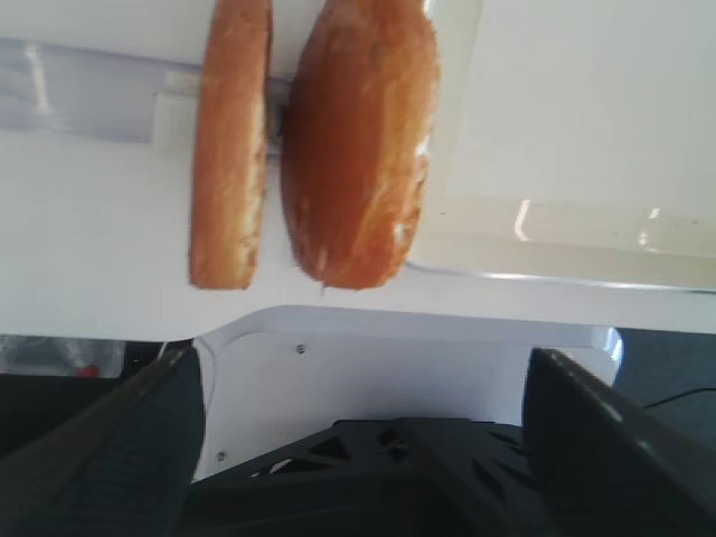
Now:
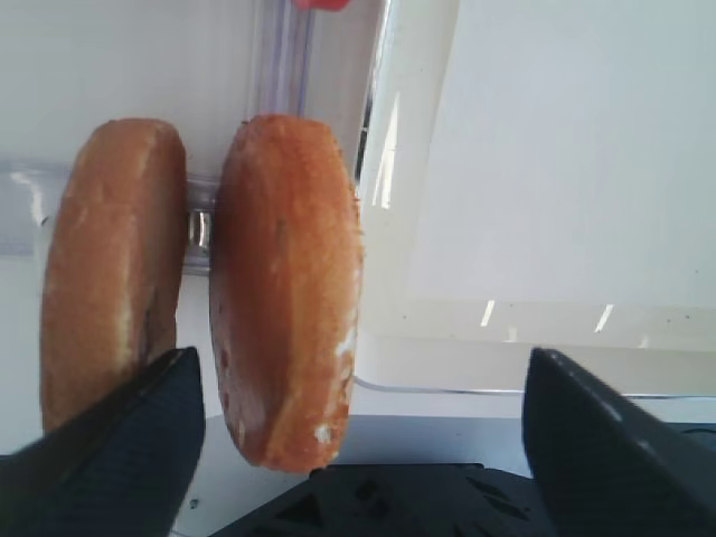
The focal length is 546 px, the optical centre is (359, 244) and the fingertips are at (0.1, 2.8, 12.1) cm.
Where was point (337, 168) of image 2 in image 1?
[418, 7]
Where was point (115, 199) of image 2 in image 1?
[252, 20]
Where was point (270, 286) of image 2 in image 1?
[362, 106]
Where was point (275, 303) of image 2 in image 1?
[367, 116]
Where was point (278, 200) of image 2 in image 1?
[371, 33]
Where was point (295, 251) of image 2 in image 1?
[388, 64]
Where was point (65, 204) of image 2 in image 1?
[215, 22]
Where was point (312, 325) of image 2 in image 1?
[399, 125]
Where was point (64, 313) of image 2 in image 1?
[218, 98]
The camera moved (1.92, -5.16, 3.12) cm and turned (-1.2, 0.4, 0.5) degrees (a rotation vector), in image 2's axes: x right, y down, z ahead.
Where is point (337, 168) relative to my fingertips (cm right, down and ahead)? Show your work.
Match in image 1: (418, 7)
Lens distortion: small
With the camera's turn undone = (418, 7) rotated by (1.2, -0.4, -0.5) degrees = (413, -7)
Disparity in y = -7 - 168 = -175 px
Pixels from centre = -7 - 244 = -251 px
Depth = (focal length * move down - pixels from centre * move ahead) / disparity = (546 * (-5.16) - (-251) * 3.12) / (-175) = (-2817.36 - (-783.12)) / (-175) = -2034.24 / (-175) = 11.6 cm
Right of the camera = (x - centre x) * depth / focal length = (337 - 359) * 11.6 / 546 = -0.5 cm
Down from the camera = (y - centre y) * depth / focal length = (168 - 244) * 11.6 / 546 = -1.6 cm
From the fingertips = (right, down, depth) - fingertips = (-0.5, -1.6, 11.6) - (0.1, 2.8, 12.1) = (-0.6, -4.4, -0.5) cm
Would closing now pinch that exact spot? no
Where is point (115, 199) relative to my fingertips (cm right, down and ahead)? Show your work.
Match in image 1: (252, 20)
Lens distortion: small
With the camera's turn undone = (252, 20) rotated by (1.2, -0.4, -0.5) degrees = (245, 7)
Disparity in y = 7 - 199 = -192 px
Pixels from centre = 7 - 244 = -237 px
Depth = (focal length * move down - pixels from centre * move ahead) / disparity = (546 * (-5.16) - (-237) * 3.12) / (-192) = (-2817.36 - (-739.44)) / (-192) = -2077.92 / (-192) = 10.8 cm
Right of the camera = (x - centre x) * depth / focal length = (115 - 359) * 10.8 / 546 = -4.8 cm
Down from the camera = (y - centre y) * depth / focal length = (199 - 244) * 10.8 / 546 = -0.9 cm
From the fingertips = (right, down, depth) - fingertips = (-4.8, -0.9, 10.8) - (0.1, 2.8, 12.1) = (-4.9, -3.7, -1.3) cm
Would closing now pinch that exact spot? no
